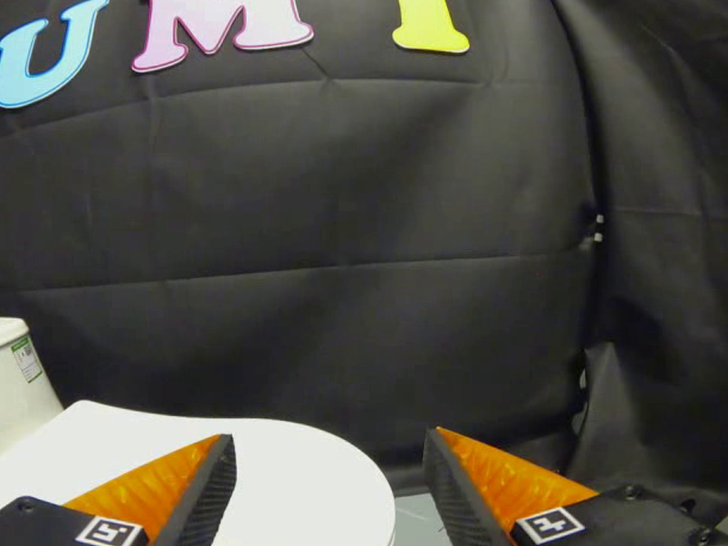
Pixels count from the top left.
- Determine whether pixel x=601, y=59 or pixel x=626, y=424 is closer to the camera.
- pixel x=601, y=59
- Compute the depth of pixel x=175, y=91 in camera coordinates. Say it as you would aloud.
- fifty-eight centimetres
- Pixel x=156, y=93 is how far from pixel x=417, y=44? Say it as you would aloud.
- fifty-two centimetres
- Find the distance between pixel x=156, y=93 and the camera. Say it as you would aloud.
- fifty-seven centimetres
